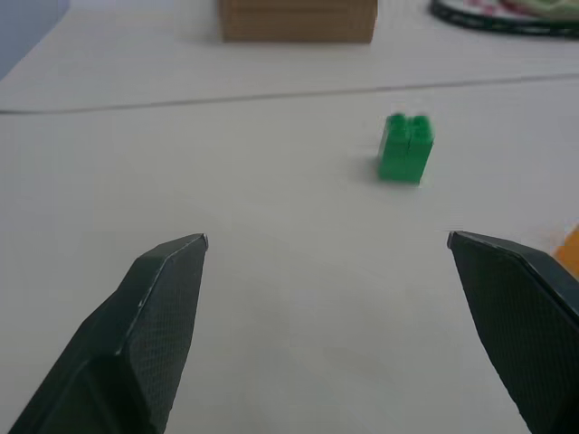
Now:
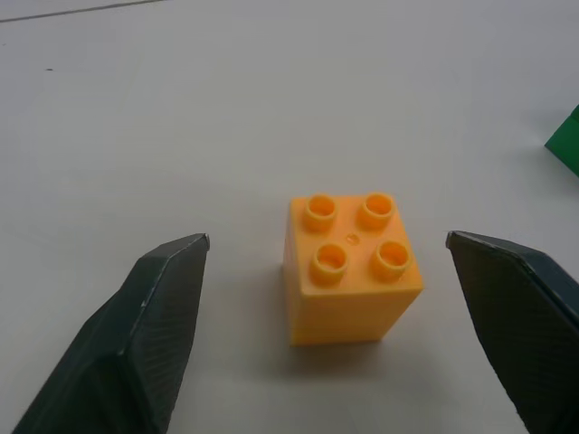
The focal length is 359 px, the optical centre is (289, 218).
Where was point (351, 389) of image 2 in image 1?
out of view
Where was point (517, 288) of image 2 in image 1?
on the gripper
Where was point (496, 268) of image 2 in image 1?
on the gripper
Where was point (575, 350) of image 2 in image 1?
on the gripper
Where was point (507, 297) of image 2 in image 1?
on the gripper
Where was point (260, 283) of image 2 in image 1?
hidden
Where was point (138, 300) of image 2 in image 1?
on the gripper
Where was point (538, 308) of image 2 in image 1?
on the gripper
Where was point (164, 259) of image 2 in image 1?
on the gripper
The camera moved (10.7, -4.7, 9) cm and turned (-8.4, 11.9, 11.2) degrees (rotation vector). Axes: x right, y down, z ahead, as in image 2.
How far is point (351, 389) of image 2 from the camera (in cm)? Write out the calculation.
Match in image 1: out of view, so can't triangulate
Depth by eye ≈ 9.9 cm
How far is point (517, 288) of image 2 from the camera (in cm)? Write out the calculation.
Match in image 1: it moves with the camera, so can't triangulate
Depth by eye ≈ 6.9 cm
